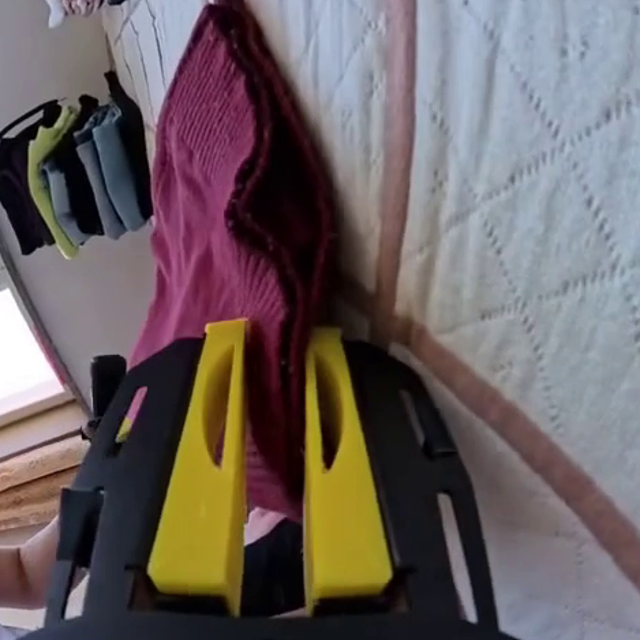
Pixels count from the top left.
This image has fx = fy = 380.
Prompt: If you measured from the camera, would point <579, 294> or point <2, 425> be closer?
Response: point <579, 294>

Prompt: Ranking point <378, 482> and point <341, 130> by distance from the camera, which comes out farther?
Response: point <341, 130>

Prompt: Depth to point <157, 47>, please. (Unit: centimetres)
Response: 30.3

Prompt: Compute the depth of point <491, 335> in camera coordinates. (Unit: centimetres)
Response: 8.3

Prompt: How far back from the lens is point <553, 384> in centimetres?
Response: 7.0

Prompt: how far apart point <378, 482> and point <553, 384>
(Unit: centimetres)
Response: 4.2

